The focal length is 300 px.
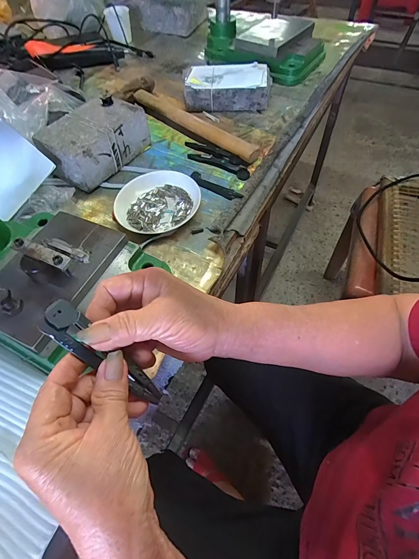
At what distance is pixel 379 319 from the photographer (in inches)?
10.80

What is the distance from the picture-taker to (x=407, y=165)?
3.892 feet

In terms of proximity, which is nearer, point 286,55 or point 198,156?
point 198,156

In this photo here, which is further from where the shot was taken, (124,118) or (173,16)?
(173,16)

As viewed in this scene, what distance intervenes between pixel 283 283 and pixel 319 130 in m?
0.623

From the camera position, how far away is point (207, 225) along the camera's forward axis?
1.335ft

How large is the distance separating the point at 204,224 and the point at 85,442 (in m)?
0.298

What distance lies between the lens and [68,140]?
42.4cm

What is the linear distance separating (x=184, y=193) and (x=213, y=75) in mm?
271

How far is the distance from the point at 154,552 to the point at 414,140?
5.075 ft

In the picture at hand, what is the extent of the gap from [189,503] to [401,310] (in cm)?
31.3

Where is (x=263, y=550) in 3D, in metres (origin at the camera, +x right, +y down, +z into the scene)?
(0.058, 0.292, 0.327)

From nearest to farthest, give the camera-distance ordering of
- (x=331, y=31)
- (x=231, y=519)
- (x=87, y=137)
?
(x=231, y=519), (x=87, y=137), (x=331, y=31)

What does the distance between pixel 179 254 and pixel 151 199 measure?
0.358 ft

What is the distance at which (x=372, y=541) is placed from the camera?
0.704 feet

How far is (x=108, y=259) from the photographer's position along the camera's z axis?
33.3 cm

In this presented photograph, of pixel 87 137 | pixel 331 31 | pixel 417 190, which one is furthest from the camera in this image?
pixel 331 31

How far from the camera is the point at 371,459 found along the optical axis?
0.267m

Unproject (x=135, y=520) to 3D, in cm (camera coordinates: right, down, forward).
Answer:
(-3.8, 12.5, 15.7)

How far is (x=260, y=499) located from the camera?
66.8 cm

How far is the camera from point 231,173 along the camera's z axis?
457 mm

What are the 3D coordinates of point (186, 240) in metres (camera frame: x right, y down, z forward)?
(-0.030, -0.052, 0.400)

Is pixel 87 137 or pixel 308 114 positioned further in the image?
pixel 308 114
